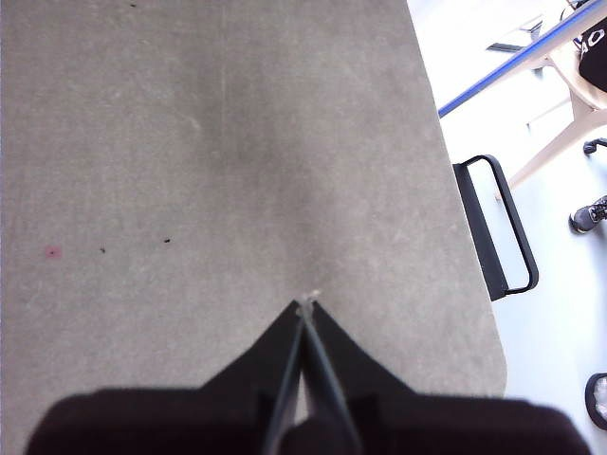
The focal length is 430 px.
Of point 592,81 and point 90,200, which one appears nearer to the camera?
point 90,200

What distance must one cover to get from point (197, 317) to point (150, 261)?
0.213 ft

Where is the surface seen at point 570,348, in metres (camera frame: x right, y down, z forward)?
(1.082, 0.511, 1.793)

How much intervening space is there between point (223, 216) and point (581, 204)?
7.195ft

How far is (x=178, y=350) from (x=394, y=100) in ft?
1.303

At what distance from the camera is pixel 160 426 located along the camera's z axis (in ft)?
0.172

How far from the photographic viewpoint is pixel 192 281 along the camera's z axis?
0.389m

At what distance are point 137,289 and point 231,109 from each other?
0.678 ft

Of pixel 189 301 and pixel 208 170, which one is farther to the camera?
pixel 208 170

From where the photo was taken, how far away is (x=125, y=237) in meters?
0.373

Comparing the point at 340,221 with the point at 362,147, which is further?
the point at 362,147

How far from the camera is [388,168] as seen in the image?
52.3cm

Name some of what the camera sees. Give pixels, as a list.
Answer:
- black handle (497,227)

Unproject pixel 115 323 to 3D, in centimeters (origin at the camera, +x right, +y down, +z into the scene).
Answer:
(-16.1, 8.0, 35.3)

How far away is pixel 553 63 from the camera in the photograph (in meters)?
1.403

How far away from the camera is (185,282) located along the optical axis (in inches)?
15.19

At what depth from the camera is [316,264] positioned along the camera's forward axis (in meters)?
0.448

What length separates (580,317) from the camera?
1.874m
